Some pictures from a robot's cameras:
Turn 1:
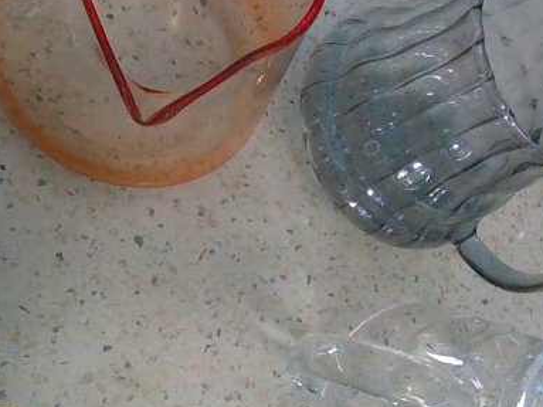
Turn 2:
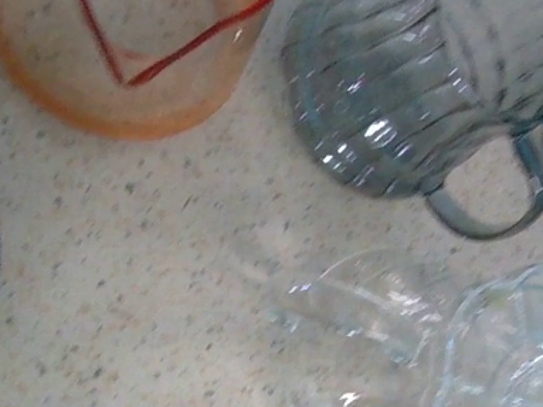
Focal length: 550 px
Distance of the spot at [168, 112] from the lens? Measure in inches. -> About 9.3 in.
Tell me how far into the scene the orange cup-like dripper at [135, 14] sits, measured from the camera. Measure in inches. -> About 9.4 in.
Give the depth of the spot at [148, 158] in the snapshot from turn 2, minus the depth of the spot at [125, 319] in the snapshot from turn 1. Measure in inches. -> 1.4 in.
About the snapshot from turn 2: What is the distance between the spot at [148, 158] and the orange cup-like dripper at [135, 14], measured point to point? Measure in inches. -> About 2.4 in.
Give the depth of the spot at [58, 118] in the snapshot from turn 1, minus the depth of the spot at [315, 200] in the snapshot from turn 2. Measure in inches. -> -2.7 in.
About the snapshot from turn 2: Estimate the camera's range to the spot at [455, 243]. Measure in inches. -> About 11.9 in.
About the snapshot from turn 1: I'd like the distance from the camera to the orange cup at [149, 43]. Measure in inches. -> About 8.8 in.
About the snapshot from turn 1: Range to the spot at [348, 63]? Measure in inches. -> About 8.5 in.
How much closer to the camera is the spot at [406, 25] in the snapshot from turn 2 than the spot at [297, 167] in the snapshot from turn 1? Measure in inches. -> 1.8 in.
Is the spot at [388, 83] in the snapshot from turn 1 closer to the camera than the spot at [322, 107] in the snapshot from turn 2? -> Yep.
